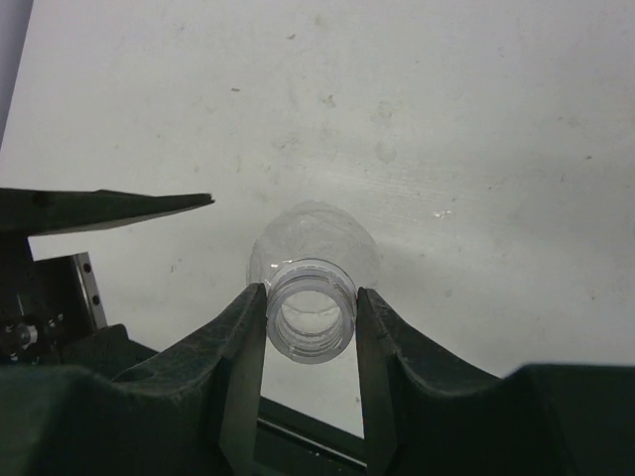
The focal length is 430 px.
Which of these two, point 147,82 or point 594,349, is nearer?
point 594,349

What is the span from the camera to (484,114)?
43.6 cm

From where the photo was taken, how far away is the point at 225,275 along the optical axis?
0.528 meters

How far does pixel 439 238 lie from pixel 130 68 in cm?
47.2

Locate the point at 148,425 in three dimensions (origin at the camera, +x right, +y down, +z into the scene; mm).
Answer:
(-20, 22, 50)

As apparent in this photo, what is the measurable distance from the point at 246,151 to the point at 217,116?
63 millimetres

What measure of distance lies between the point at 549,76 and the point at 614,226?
157 millimetres

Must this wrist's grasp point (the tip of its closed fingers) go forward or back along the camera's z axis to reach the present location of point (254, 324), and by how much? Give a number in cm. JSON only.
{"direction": "back", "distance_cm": 3.9}

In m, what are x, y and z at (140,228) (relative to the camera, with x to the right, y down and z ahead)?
(-0.237, -0.013, 0.575)

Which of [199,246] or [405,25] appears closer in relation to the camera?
[405,25]

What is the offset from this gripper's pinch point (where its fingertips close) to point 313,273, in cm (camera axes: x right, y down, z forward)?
(0.1, -0.5, 1.0)

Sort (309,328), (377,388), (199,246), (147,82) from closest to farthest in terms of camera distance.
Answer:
1. (377,388)
2. (309,328)
3. (199,246)
4. (147,82)

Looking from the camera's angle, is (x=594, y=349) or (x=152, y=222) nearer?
(x=594, y=349)

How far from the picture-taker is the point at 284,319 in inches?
6.54

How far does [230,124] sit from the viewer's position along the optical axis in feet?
1.751

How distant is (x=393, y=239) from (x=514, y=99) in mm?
185

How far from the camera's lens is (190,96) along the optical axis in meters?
0.556

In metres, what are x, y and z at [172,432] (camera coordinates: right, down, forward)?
(-0.018, 0.024, 0.053)

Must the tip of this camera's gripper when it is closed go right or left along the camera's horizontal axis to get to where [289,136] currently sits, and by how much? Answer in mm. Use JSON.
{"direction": "left", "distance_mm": 31}

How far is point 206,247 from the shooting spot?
21.21 inches

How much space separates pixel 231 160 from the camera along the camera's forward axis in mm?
532

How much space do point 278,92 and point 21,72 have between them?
446 millimetres

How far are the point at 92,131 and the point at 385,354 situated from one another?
0.645m

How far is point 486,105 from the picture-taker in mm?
436

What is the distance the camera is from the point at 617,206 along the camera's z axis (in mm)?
394

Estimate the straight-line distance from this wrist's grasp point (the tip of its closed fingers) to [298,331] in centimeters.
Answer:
2.4

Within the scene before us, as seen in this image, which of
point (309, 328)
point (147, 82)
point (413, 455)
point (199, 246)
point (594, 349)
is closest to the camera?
point (413, 455)
